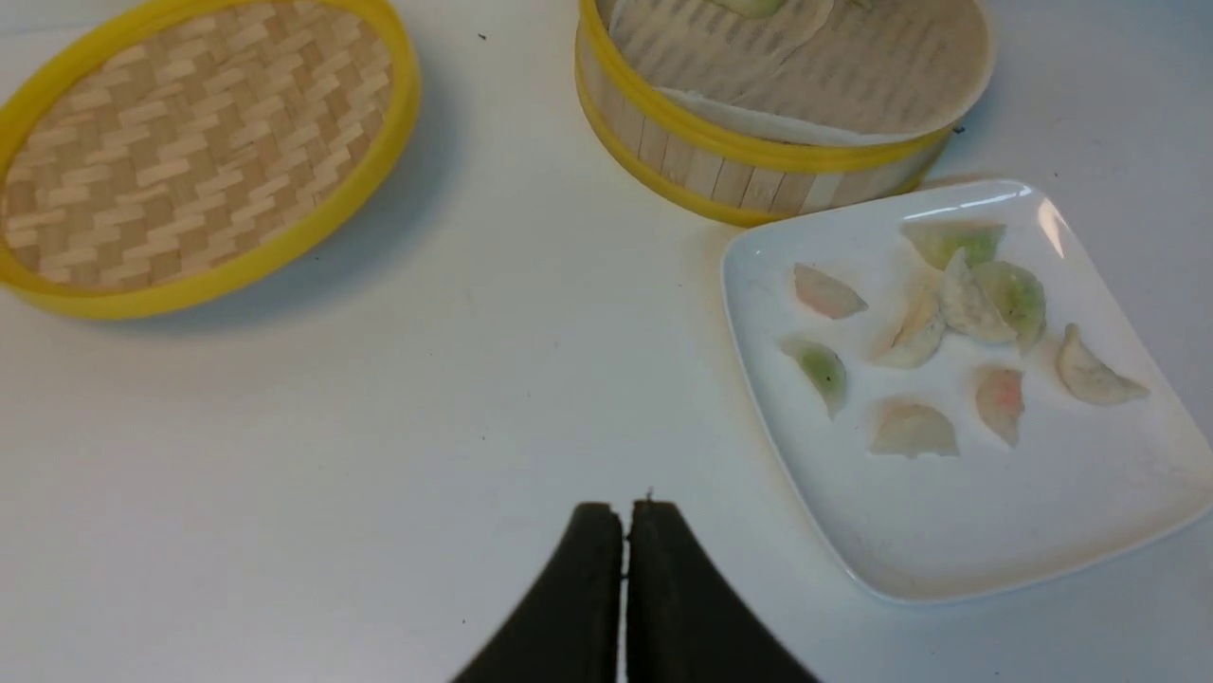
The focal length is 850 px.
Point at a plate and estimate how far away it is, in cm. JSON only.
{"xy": [970, 525], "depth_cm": 45.9}
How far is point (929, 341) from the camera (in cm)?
49.6
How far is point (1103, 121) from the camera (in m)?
0.618
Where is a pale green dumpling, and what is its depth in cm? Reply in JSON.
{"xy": [936, 238], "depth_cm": 53.8}
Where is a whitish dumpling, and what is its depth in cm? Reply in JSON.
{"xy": [823, 290], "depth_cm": 51.6}
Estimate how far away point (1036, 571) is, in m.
0.449
